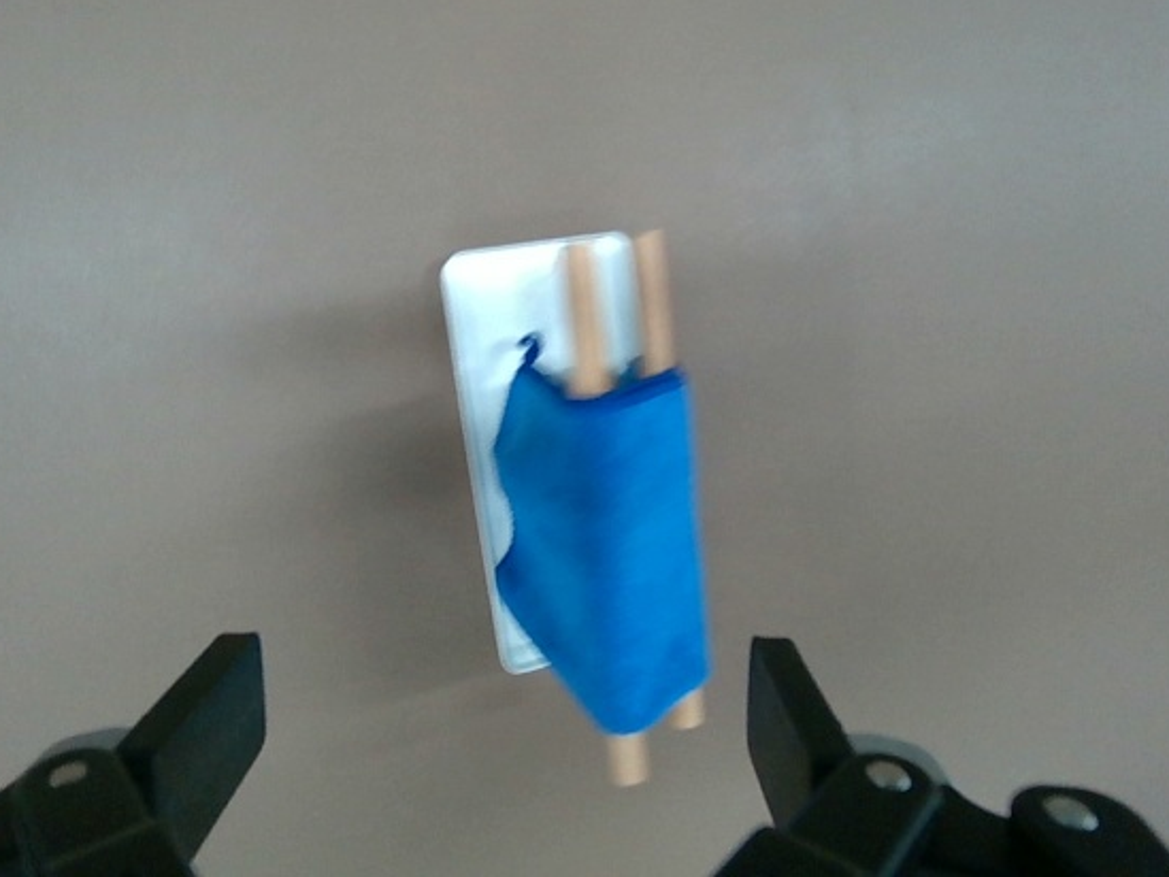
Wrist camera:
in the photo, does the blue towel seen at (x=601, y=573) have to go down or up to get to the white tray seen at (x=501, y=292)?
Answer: up
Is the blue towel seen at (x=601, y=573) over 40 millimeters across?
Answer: yes
